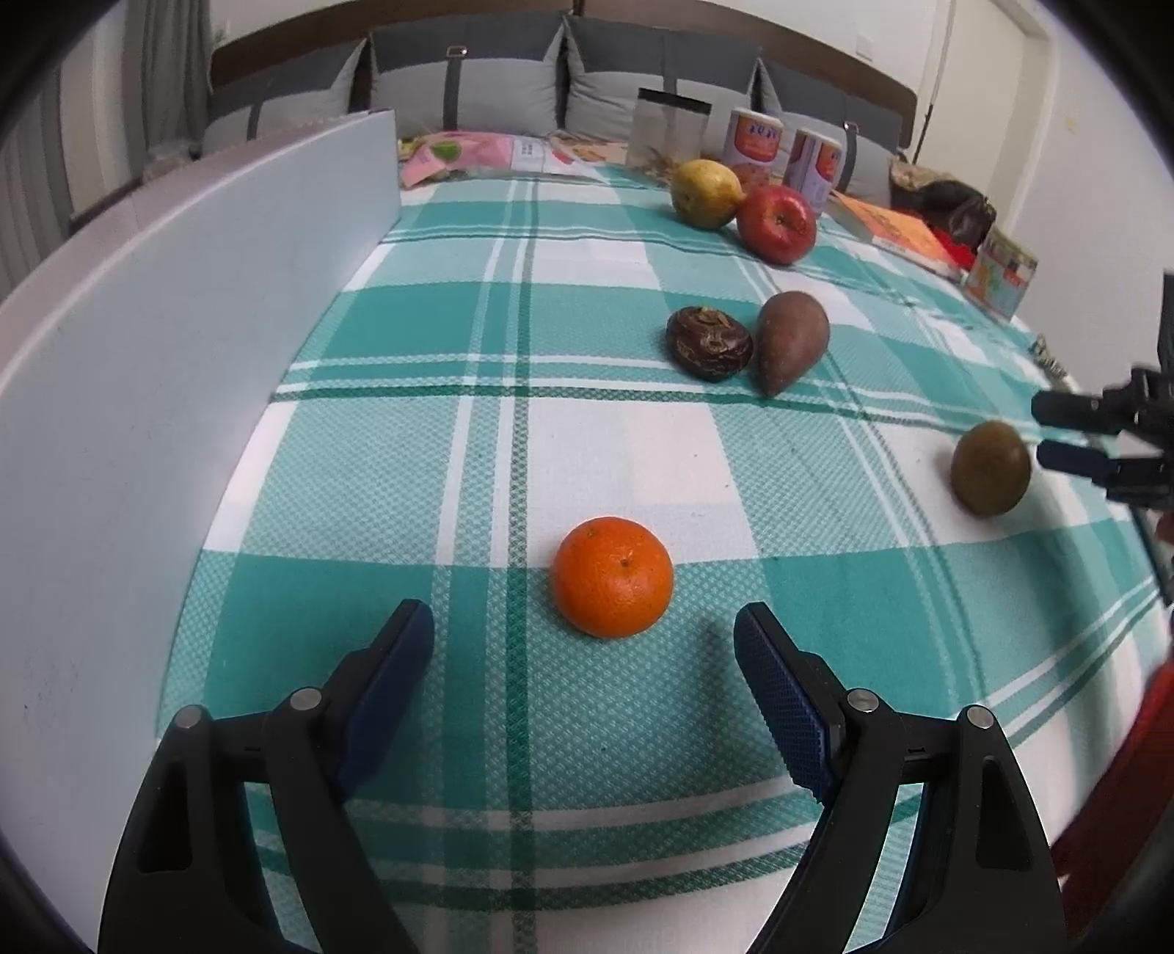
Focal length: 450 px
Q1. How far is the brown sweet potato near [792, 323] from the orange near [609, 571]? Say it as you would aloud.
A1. Six inches.

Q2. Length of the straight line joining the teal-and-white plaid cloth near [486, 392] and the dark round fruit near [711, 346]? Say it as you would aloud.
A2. Four inches.

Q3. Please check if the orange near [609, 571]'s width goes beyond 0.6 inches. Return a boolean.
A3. True

